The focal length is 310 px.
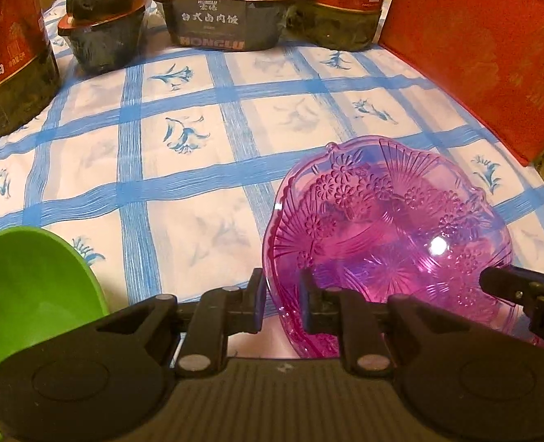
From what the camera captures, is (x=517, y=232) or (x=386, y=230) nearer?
(x=386, y=230)

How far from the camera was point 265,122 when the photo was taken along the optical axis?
0.306m

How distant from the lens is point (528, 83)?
0.855 feet

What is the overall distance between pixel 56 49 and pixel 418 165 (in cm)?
60.3

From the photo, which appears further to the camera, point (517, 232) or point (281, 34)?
point (281, 34)

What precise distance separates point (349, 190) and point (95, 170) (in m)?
0.235

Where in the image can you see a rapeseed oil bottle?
(1, 52)

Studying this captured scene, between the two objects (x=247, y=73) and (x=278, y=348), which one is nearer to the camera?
(x=278, y=348)

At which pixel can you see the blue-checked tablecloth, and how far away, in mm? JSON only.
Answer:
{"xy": [194, 154], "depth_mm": 277}

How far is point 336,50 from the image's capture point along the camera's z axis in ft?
1.339

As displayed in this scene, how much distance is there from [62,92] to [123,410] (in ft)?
1.427

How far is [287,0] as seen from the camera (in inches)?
12.66

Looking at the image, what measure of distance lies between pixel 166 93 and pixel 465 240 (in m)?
0.341

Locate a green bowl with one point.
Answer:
[26,302]

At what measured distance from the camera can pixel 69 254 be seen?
14.0 cm

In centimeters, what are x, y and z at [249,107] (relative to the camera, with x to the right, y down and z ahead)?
(-2.6, -12.4, 31.8)

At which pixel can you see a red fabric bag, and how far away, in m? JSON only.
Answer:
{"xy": [493, 40], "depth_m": 0.271}

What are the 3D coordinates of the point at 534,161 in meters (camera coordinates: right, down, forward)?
(0.402, -0.083, 0.332)

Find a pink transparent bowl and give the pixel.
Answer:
(386,236)

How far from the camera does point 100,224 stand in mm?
231

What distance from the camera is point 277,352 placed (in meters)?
0.194

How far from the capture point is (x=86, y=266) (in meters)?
0.137
